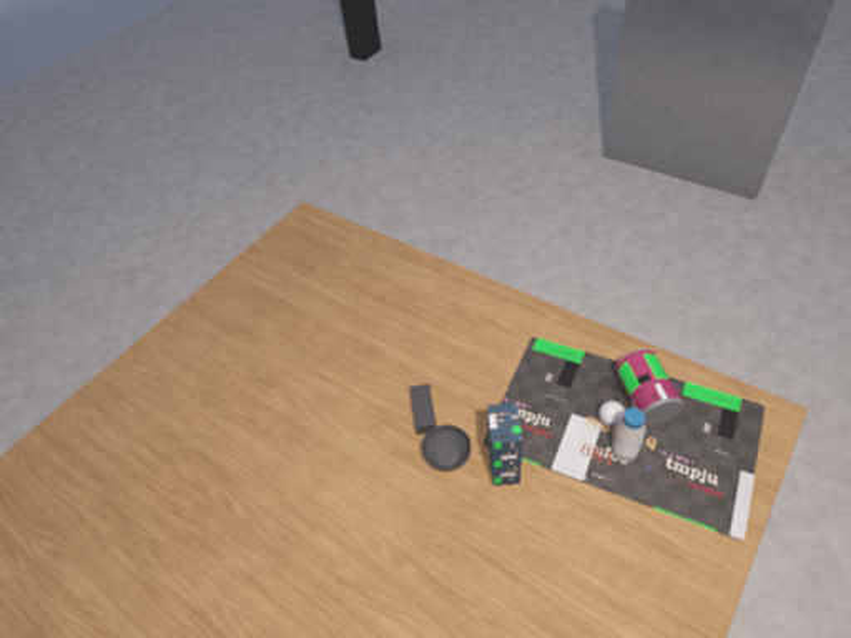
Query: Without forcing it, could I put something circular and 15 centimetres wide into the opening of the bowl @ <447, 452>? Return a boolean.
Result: False
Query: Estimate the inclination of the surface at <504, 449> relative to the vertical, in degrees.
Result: 1
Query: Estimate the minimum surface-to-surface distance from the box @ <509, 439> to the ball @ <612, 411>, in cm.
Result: 15
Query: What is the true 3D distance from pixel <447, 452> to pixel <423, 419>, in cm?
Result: 7
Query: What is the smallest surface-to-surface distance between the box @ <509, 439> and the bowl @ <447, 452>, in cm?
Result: 3
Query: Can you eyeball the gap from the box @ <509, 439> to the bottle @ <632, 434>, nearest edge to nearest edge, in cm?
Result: 15
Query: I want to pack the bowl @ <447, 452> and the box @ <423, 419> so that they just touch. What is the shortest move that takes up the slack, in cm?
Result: 1
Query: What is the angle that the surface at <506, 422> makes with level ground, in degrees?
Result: 0
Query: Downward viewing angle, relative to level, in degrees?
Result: 49
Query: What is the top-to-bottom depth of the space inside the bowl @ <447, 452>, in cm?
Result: 3
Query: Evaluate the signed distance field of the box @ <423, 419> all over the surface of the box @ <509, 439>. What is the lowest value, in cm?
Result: 9
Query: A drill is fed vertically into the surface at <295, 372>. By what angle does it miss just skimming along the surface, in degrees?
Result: 90
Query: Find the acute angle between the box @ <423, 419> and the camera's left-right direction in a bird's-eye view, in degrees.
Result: 82
